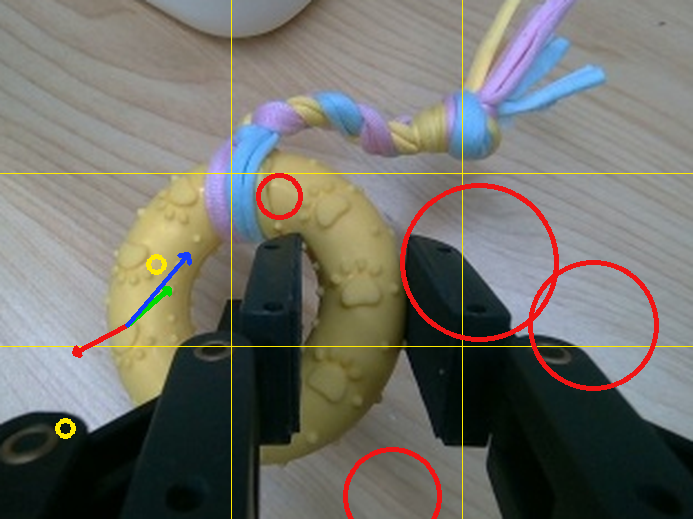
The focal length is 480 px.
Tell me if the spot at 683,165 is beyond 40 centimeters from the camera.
No
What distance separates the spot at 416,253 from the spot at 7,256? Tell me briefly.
Looks like 13.9 centimeters.
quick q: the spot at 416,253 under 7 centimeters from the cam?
No
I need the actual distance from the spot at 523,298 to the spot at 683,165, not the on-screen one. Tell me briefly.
roughly 7.7 centimeters
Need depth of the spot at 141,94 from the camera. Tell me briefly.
Depth: 17.3 centimeters.
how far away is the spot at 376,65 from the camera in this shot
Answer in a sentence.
That's 18.0 centimeters.
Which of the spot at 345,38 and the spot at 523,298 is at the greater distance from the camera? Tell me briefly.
The spot at 345,38, I'd say.
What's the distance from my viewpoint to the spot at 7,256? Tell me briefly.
Looks like 15.3 centimeters.
